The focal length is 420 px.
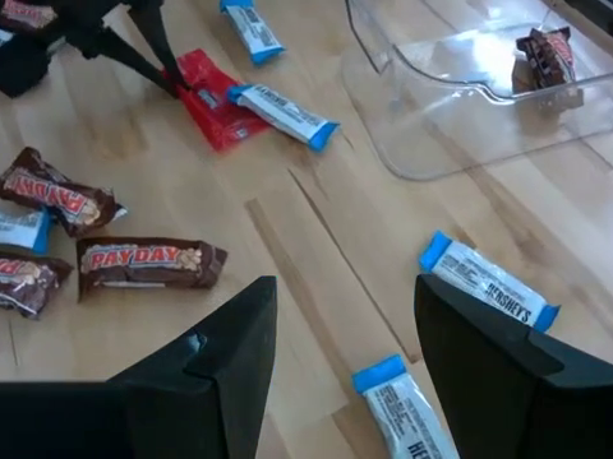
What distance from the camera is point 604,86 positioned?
0.270 m

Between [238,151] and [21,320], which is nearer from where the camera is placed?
[21,320]

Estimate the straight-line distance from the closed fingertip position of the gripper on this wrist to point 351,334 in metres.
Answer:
0.161

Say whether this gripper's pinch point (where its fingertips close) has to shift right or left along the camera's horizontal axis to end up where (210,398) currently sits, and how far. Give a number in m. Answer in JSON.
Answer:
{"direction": "left", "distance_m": 0.026}

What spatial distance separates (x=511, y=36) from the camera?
15.80 inches

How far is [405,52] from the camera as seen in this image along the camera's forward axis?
1.273ft

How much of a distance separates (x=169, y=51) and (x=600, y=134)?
0.361 meters

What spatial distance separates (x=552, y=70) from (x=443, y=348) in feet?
1.118

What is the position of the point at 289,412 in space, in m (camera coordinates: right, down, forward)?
(-0.010, 0.105, 0.240)

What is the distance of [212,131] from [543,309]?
26.8 centimetres

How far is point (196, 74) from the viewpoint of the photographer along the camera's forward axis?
14.22 inches

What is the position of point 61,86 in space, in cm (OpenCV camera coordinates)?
(-21.4, -12.6, 36.6)

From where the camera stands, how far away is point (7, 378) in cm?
24.8

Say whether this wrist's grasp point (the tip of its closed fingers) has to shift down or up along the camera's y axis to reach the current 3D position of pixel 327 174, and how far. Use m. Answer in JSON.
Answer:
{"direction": "up", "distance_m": 0.061}

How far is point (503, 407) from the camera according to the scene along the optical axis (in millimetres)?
67

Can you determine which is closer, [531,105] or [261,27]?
[531,105]

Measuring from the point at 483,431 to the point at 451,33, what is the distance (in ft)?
1.363

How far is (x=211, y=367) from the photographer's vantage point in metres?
0.061

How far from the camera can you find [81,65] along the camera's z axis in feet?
1.242

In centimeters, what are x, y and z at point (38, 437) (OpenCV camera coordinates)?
(-2.3, 1.8, 3.7)

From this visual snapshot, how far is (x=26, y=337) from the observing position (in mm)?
260

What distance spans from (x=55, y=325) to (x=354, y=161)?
23.5 centimetres

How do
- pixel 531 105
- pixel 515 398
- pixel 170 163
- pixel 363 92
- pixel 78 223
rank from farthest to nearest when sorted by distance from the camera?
1. pixel 363 92
2. pixel 170 163
3. pixel 78 223
4. pixel 531 105
5. pixel 515 398

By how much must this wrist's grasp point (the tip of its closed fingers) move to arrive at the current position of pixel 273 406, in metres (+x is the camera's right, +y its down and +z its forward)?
(-0.032, 0.084, 0.133)

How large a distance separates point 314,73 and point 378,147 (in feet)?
0.327

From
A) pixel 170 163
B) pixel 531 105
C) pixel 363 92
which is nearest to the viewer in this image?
pixel 531 105

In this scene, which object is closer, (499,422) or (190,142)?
(499,422)
